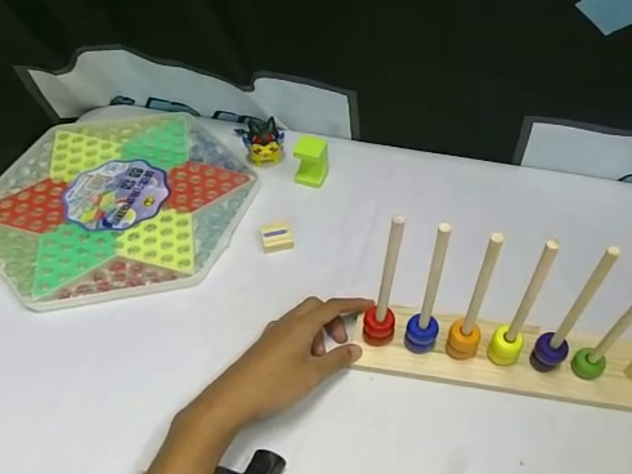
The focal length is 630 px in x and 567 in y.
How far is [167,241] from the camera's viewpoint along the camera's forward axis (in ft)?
2.179

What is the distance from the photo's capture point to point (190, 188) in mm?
702

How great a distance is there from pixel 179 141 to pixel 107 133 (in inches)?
3.26

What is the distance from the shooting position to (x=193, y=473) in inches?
18.84

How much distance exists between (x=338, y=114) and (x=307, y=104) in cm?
3.8

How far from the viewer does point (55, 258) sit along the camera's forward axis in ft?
2.172

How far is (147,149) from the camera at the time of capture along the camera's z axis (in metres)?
0.737

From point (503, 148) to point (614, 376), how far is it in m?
0.296

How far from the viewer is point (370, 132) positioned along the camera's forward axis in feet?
2.427

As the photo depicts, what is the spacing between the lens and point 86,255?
66.1cm

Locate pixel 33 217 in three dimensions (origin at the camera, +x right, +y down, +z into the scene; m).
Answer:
(-0.280, -0.027, 0.686)

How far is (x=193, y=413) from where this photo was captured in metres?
0.511

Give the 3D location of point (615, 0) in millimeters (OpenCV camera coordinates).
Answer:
(250, -220, 472)

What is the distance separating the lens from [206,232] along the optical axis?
26.34 inches

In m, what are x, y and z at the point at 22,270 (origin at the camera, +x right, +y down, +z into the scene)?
(-0.274, 0.030, 0.658)

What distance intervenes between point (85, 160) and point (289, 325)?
1.105 feet
